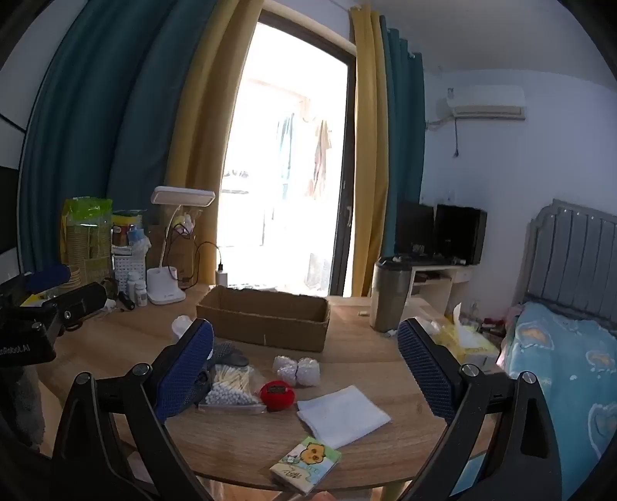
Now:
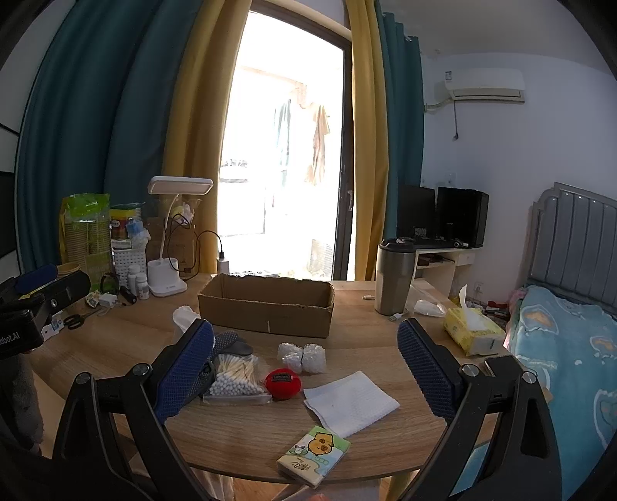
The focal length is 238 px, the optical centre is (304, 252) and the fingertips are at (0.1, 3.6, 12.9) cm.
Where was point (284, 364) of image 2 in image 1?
[278, 376]
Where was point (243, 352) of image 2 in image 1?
[239, 363]
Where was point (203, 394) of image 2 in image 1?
[199, 402]
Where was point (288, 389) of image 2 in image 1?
[282, 400]
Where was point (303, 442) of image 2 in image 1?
[295, 451]
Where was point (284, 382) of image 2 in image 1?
[278, 394]
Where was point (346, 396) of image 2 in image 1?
[338, 409]
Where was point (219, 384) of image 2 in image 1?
[215, 393]
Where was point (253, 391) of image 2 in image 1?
[247, 401]
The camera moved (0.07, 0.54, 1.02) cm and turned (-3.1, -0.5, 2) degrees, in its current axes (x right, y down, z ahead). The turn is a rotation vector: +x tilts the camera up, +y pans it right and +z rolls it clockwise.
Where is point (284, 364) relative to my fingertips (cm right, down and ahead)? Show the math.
Same point in image 1: (278, 376)
Lens distortion: too large to triangulate
Depth by eye ≈ 30.5 cm
Right of the camera ≈ -2.9 cm
Down from the camera ≈ 15.6 cm
Offset = (right, down, depth) − fingertips = (-2.9, 15.6, 30.5) − (0.1, 3.6, 12.9) = (-3.0, 12.0, 17.6) cm
Between the fingers? no
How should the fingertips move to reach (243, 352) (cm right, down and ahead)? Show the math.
Same point in image 1: (239, 363)
Lens distortion: too large to triangulate
Depth by eye ≈ 31.3 cm
Right of the camera ≈ -8.8 cm
Down from the camera ≈ 14.4 cm
Offset = (right, down, depth) − fingertips = (-8.8, 14.4, 31.3) − (0.1, 3.6, 12.9) = (-8.9, 10.8, 18.4) cm
Between the fingers? no
